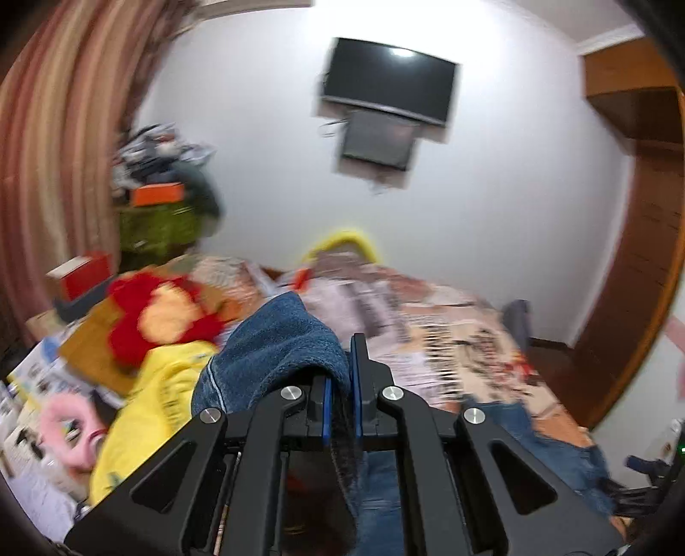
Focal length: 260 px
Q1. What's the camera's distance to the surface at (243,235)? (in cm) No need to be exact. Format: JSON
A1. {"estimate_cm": 159}

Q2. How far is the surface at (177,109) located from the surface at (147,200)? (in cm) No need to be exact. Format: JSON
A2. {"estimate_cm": 83}

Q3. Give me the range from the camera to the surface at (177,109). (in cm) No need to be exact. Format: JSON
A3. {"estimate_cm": 127}

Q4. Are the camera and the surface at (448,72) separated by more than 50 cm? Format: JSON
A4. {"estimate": true}

